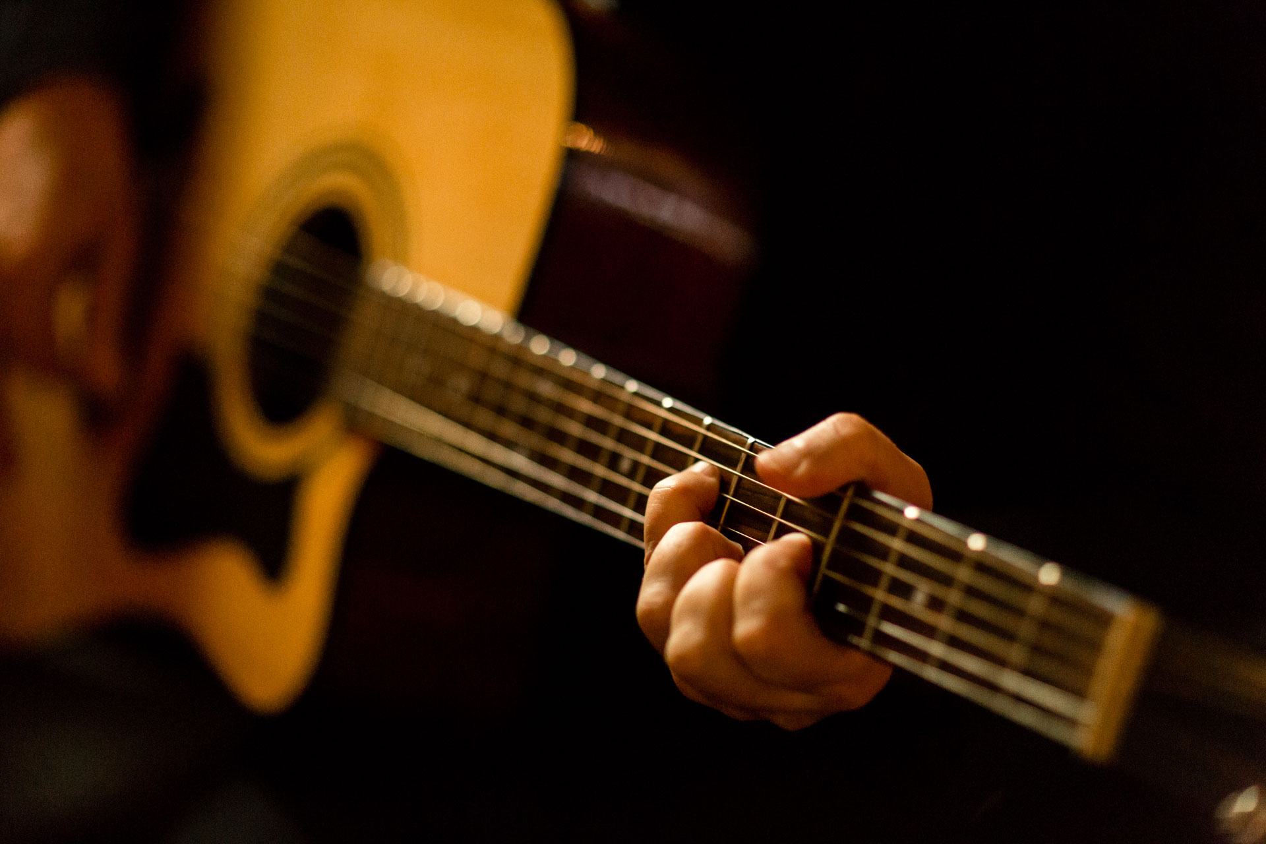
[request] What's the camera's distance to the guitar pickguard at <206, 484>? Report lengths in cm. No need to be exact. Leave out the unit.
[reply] 44
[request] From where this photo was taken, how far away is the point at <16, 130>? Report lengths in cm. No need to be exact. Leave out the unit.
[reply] 48
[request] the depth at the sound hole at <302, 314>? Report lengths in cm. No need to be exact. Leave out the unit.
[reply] 40
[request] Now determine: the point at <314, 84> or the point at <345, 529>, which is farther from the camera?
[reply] point at <314, 84>
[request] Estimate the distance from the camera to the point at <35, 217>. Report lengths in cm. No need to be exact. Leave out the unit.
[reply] 46
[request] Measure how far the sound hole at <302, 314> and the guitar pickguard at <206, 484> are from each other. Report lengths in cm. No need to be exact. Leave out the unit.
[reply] 11
